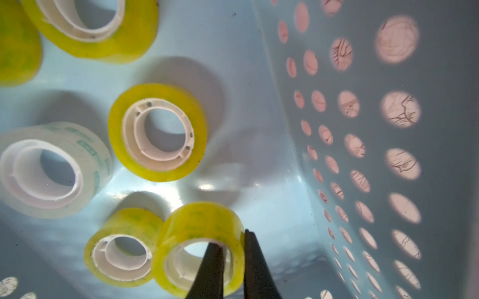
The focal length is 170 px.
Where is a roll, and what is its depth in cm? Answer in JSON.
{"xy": [42, 198], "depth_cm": 9.1}
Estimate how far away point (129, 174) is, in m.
0.110
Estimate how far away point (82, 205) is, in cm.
9.4
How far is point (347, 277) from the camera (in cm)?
12.2
